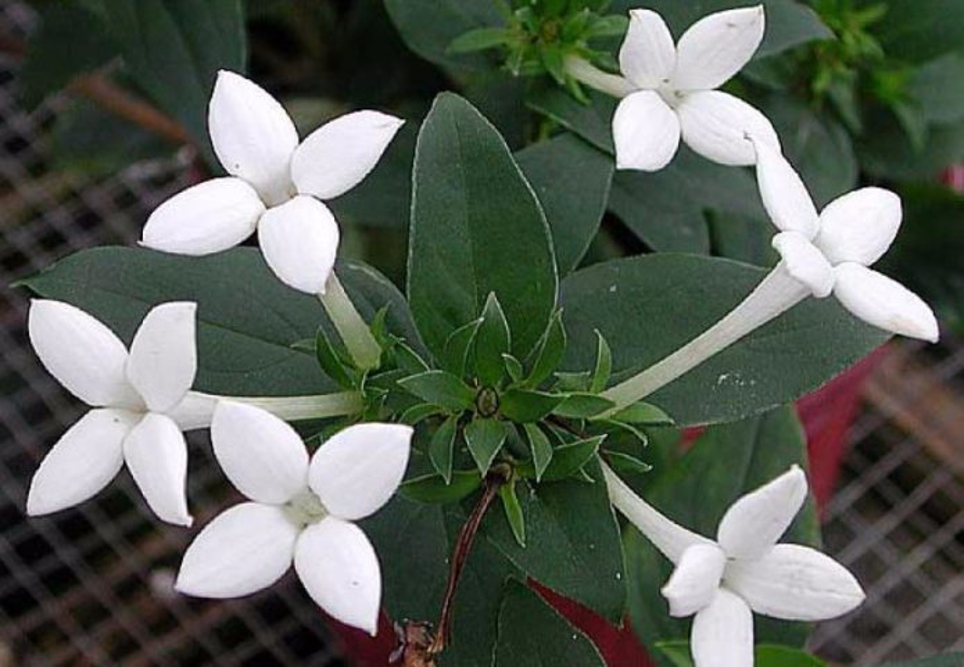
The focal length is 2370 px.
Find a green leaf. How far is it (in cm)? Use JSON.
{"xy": [224, 311], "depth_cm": 34.3}
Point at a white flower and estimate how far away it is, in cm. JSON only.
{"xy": [272, 185], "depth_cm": 30.7}
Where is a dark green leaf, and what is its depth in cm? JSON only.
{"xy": [692, 307], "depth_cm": 34.5}
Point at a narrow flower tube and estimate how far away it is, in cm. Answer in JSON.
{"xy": [716, 337], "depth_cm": 31.9}
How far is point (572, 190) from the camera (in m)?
0.365
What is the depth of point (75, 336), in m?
0.297
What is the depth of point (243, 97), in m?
0.303
